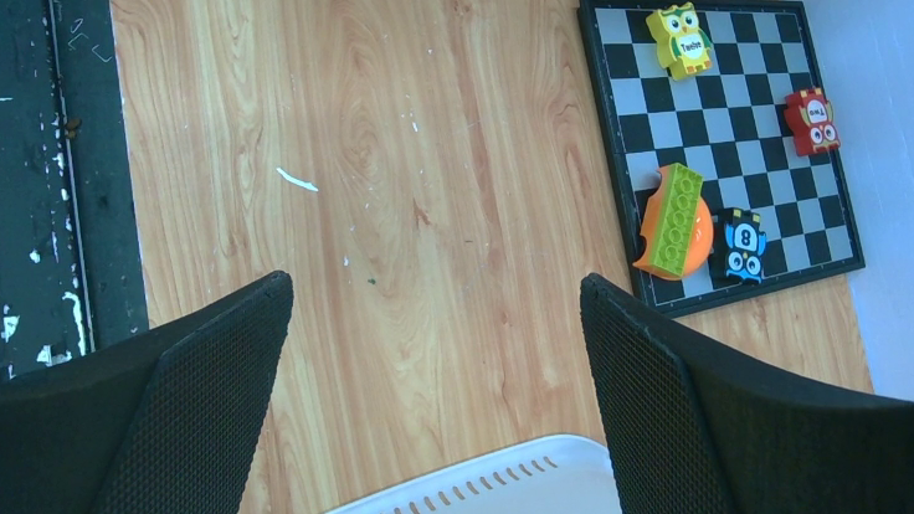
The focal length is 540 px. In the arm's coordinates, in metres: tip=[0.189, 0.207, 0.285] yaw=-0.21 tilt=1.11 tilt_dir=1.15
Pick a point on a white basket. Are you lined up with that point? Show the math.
White basket: at (547, 476)
Where the gripper would land if it went straight down: (307, 307)
Offset right in the picture ≈ 0.190 m
Offset up in the picture ≈ -0.130 m
Picture right, in the arm's axes = (cos(yaw), sin(yaw)) = (cos(-0.21), sin(-0.21)) = (0.978, -0.208)
Picture up, in the arm's axes = (-sin(yaw), cos(yaw)) = (0.208, 0.978)
Move = offset right × picture right + offset up × picture up = 0.190 × (0.978, -0.208) + (-0.130) × (0.208, 0.978) = (0.159, -0.167) m
Target = tip + move = (0.189, 0.207) + (0.159, -0.167) = (0.348, 0.040) m
Distance to move = √(0.159² + (-0.167)²) = 0.231 m
Lined up (within 0.02 m)? 0.231 ≥ 0.02, so no
